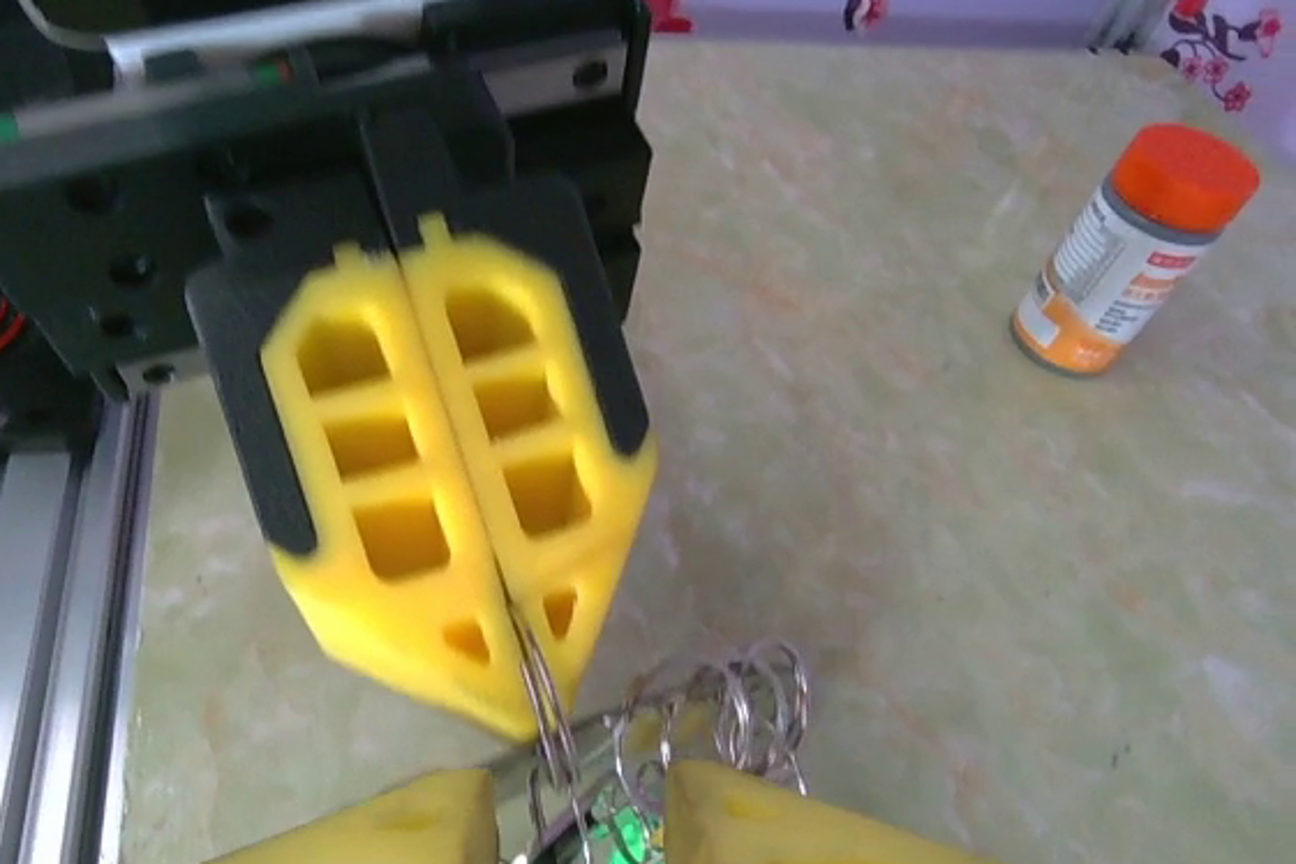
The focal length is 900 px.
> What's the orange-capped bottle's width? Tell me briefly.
I'd say 0.052 m.
